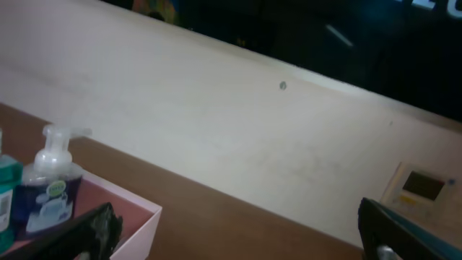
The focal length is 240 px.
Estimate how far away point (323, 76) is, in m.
0.59
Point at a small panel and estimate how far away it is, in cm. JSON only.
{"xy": [422, 185], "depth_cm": 58.1}
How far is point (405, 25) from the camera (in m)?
0.55
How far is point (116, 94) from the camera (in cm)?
67.0
